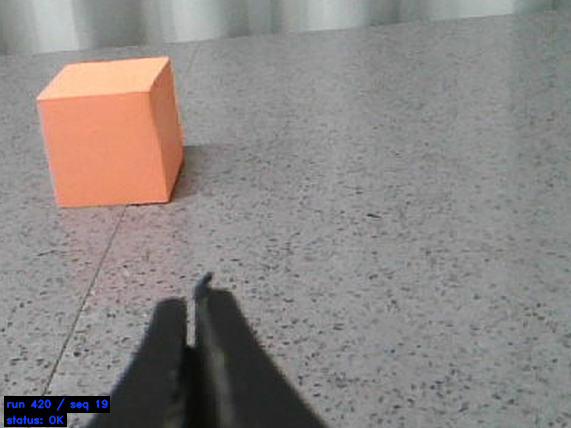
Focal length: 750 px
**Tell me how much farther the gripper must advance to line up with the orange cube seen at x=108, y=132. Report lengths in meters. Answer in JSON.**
{"value_m": 0.263}

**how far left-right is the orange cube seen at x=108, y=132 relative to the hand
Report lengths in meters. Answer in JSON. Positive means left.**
{"left_m": 0.043}

